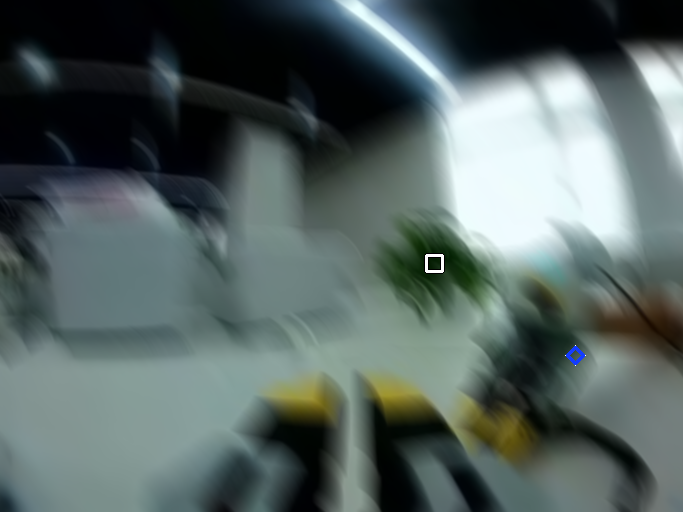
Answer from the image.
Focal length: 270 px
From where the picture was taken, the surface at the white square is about 87 centimeters away.
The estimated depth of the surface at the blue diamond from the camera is 15 centimeters.
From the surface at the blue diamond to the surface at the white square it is 74 centimeters.
